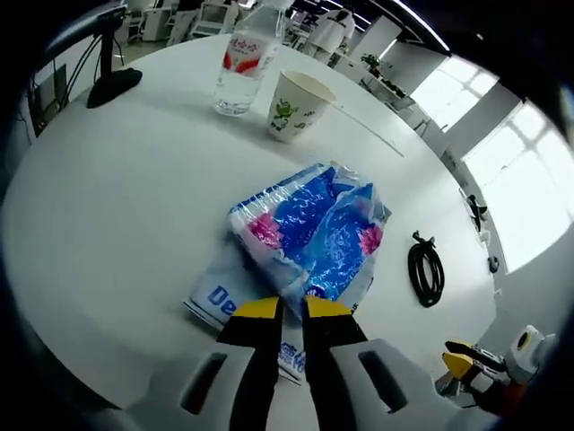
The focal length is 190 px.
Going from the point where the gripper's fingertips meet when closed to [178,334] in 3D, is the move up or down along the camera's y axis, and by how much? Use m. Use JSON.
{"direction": "down", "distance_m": 0.032}

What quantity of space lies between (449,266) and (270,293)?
438 millimetres

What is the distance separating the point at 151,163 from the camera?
0.455ft

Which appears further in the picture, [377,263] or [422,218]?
[422,218]

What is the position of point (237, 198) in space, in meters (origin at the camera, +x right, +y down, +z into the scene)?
(-0.051, -0.014, 0.166)

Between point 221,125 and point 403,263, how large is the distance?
1.001ft

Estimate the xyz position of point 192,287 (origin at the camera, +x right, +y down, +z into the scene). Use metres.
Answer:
(-0.072, 0.052, 0.114)

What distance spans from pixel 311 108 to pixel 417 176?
0.432m

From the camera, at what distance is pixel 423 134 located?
1105 millimetres

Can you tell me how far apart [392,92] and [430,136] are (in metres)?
2.075

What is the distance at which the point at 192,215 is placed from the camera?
139mm

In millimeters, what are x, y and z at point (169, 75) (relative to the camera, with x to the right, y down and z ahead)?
(-215, -241, 210)

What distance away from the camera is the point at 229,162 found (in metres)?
0.181

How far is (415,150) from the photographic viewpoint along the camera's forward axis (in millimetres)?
623

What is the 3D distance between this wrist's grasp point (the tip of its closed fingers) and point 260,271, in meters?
0.023

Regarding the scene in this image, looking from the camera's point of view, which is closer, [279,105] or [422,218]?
[279,105]

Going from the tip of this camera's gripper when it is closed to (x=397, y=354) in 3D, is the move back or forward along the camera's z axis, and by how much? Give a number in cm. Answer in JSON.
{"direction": "back", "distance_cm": 7.8}

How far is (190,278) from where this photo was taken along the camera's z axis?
117 millimetres

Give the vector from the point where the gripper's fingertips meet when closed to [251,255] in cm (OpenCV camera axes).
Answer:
(-2.6, -2.2, 0.1)

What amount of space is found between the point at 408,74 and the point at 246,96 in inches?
217.63

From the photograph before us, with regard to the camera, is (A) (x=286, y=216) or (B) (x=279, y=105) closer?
(A) (x=286, y=216)

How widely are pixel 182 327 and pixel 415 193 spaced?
479mm

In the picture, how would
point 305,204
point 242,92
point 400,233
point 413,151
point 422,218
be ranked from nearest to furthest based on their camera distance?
point 305,204, point 242,92, point 400,233, point 422,218, point 413,151

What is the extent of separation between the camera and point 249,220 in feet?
0.438

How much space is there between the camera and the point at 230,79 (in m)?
0.168

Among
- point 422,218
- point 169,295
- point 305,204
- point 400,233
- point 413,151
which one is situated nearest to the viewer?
point 169,295

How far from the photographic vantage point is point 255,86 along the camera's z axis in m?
0.188
